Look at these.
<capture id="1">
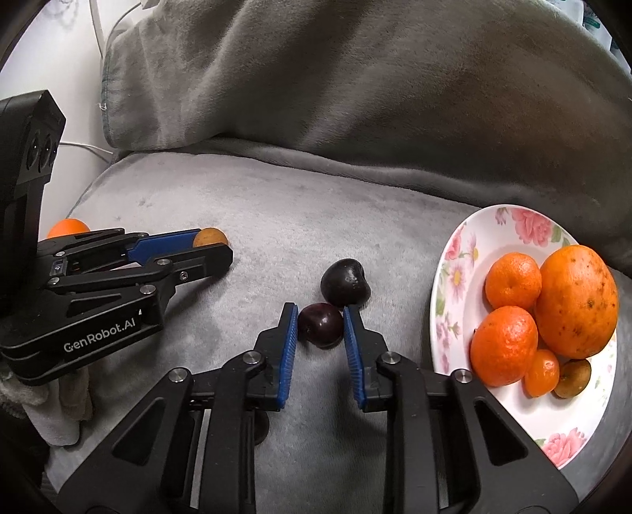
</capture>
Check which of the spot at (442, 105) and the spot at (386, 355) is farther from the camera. The spot at (442, 105).
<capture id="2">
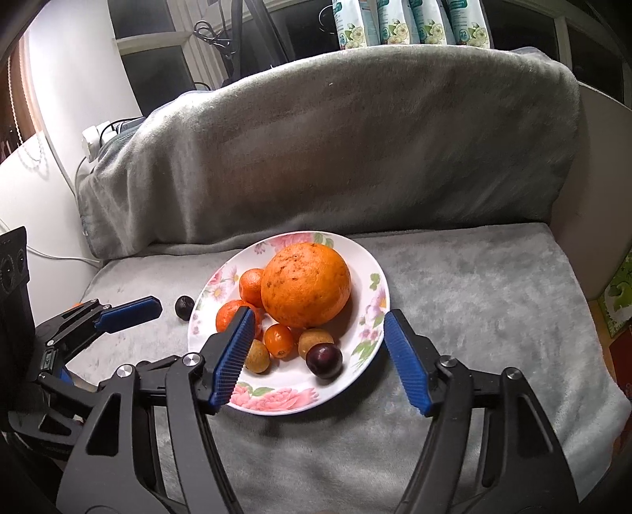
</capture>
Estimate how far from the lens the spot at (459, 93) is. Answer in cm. 14.8 centimeters.
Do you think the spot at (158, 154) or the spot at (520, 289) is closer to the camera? The spot at (520, 289).
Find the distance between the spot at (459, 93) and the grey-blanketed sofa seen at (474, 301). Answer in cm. 17.7 centimeters.
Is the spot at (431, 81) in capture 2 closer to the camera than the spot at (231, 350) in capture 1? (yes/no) No.
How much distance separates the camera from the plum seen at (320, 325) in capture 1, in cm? 11.3 centimeters.
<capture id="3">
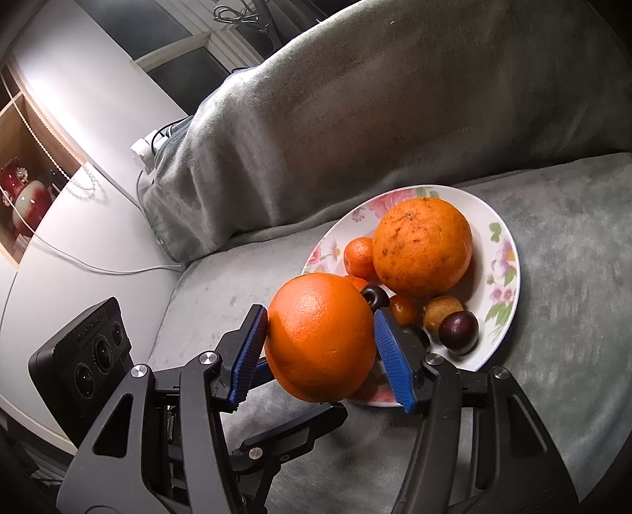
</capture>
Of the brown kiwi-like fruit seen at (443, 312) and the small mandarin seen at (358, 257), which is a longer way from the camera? The small mandarin.
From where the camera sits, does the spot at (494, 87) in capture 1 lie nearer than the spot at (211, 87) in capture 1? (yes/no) Yes.
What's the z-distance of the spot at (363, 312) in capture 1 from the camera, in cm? 13.0 centimeters.
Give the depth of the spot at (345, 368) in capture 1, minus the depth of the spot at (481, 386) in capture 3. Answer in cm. 5.3 centimeters.
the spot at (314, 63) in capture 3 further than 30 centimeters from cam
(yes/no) No.
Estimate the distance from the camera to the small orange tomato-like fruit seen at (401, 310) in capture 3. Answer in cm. 15.1 centimeters.
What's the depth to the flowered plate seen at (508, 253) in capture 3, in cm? 11.8 centimeters.
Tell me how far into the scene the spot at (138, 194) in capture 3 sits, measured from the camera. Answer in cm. 45.4 centimeters.
